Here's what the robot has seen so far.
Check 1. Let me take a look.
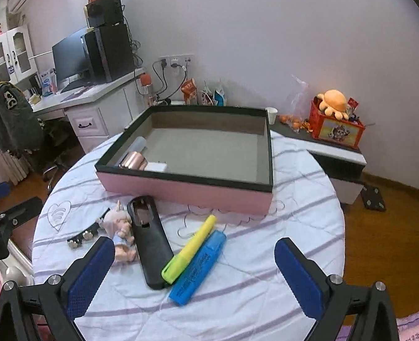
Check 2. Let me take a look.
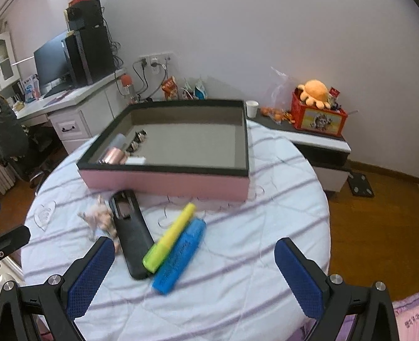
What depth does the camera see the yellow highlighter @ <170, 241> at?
20.1 centimetres
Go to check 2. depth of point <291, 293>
16.7 centimetres
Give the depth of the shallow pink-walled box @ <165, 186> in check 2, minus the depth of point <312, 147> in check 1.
-65.0 centimetres
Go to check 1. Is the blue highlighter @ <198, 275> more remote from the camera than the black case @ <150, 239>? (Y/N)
N
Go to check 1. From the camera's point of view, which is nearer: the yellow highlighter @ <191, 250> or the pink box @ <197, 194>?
the yellow highlighter
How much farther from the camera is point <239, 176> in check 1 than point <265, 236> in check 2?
9.5 centimetres
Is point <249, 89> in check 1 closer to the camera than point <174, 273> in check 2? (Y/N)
N
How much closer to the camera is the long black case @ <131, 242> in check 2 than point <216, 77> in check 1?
91.2 centimetres
